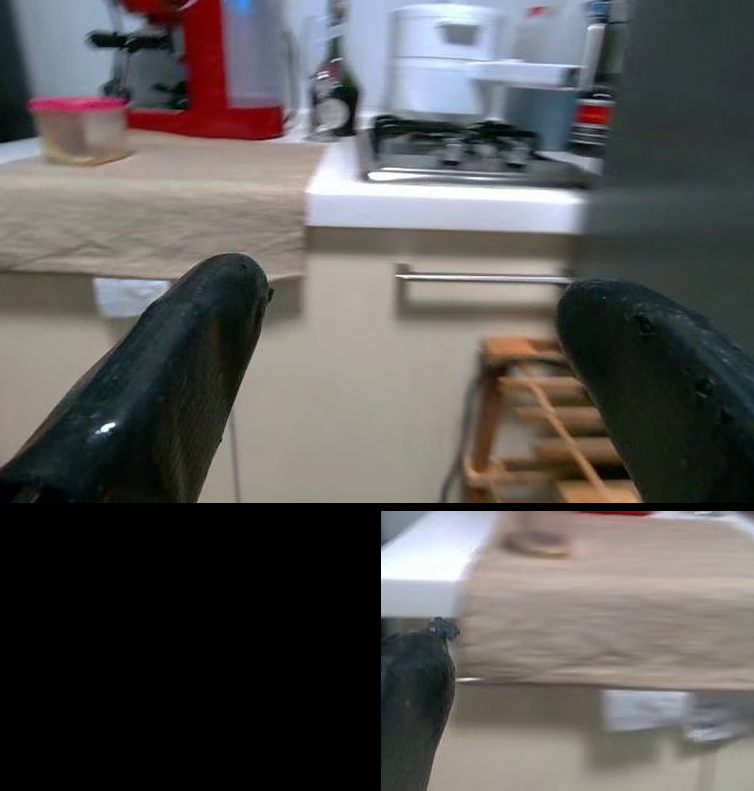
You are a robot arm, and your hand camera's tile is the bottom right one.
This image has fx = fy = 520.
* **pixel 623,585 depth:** 42 cm.
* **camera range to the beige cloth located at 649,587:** 42 cm.
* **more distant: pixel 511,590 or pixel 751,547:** Pixel 751,547.
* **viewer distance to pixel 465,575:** 41 cm.
